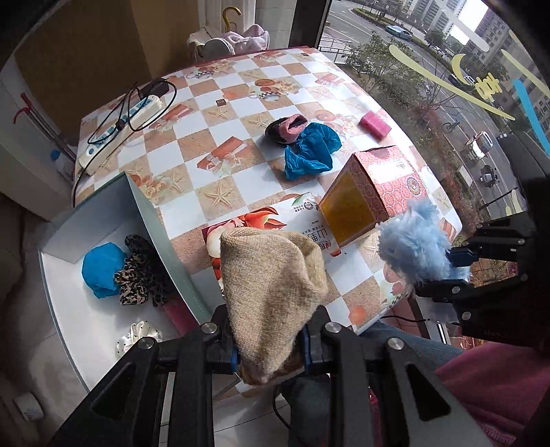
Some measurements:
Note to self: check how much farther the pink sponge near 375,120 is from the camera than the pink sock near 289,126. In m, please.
0.084 m

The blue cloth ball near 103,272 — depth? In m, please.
0.210 m

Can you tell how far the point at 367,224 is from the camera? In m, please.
0.217 m

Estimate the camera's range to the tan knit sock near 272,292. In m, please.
0.080 m

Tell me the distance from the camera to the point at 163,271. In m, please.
0.262 m

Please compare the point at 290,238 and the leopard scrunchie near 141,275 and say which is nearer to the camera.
the point at 290,238

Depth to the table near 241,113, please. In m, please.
0.391 m

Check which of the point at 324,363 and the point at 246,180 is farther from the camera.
the point at 246,180

